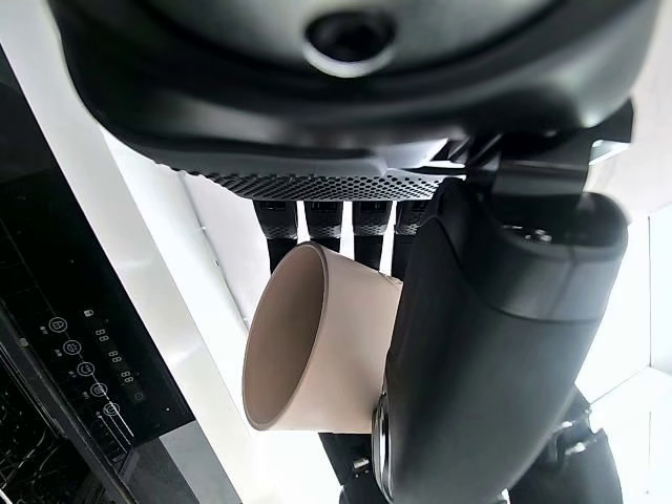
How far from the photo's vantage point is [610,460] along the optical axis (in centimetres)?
13.2

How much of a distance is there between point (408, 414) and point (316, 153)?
2.40 inches

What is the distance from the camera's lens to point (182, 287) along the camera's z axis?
304mm

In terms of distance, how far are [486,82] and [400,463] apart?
0.084m

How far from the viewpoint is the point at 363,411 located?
11.0cm

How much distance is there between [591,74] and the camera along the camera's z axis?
0.042 meters

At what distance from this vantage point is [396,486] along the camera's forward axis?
0.084 m

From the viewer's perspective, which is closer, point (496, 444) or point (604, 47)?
point (604, 47)

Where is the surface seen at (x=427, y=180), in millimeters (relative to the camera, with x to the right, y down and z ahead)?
(22, -24, 90)

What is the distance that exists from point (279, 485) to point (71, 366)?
10.09 inches

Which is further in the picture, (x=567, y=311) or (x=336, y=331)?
(x=336, y=331)

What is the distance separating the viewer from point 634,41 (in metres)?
0.040

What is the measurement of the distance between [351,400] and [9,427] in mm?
414

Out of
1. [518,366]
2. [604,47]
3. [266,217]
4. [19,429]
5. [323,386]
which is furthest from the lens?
[19,429]

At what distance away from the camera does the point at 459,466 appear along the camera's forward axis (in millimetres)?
73

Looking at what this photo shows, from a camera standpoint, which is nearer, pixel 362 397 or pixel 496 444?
pixel 496 444

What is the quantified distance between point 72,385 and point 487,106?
1.390 feet

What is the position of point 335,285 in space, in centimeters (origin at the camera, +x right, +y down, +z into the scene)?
(-0.5, 0.7, 11.0)

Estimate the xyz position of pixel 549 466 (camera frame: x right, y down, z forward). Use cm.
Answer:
(8.1, 8.2, 13.0)

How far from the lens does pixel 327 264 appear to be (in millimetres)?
118

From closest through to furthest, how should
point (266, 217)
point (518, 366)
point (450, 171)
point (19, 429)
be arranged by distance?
point (518, 366) → point (450, 171) → point (266, 217) → point (19, 429)

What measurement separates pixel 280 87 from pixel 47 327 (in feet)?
1.250

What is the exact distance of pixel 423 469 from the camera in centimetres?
7.6
